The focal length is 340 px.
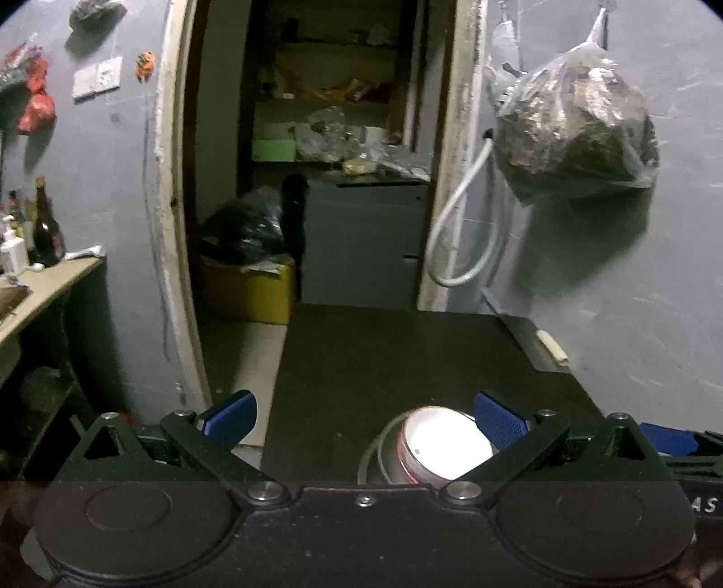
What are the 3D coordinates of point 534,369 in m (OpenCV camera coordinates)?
(0.283, 0.098, 0.511)

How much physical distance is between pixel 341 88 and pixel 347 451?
1.96 m

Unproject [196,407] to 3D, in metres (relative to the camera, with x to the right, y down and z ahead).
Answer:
(-0.594, 0.338, 1.045)

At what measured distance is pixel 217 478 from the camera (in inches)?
2.43

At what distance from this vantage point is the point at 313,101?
5.579ft

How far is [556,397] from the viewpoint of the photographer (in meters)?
0.45

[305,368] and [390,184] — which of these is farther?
[390,184]

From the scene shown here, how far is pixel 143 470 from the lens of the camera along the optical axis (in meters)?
0.06

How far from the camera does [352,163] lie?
129.5cm

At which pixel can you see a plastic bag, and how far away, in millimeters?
(574, 130), 325 millimeters

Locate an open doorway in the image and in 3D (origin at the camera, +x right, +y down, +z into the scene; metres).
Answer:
(316, 136), at (-0.283, -1.021, 1.770)

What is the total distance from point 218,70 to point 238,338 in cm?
154.5

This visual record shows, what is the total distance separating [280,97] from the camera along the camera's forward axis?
64.52 inches

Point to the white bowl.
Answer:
(445, 446)

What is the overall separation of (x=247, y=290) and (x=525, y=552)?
1855 mm

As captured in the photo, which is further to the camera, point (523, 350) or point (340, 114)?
point (340, 114)

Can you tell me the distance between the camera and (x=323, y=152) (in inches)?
70.07

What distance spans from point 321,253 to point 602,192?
39.26 inches

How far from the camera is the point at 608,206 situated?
1.364 ft
